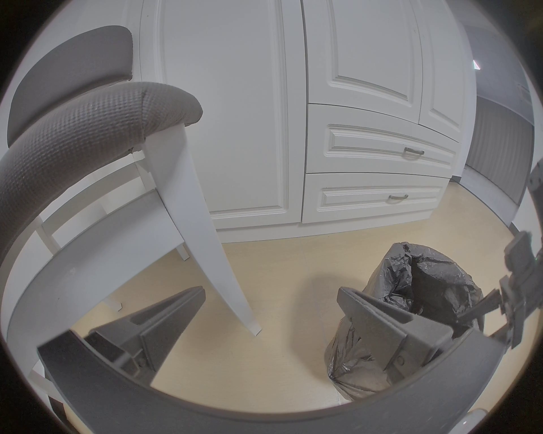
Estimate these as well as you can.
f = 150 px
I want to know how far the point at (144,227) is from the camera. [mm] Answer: 66 mm
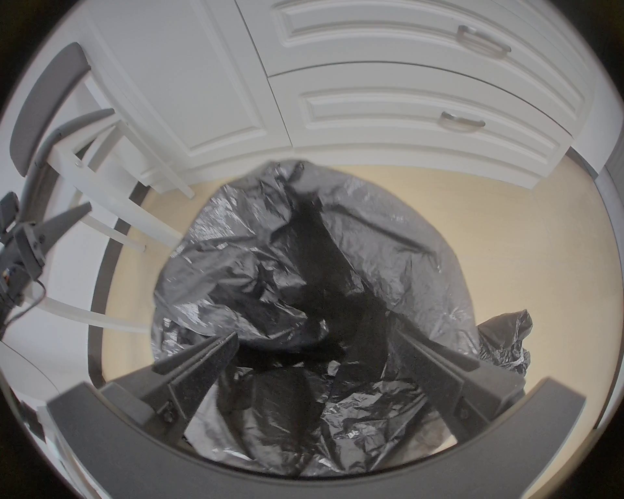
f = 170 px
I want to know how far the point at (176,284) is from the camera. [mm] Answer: 119 mm
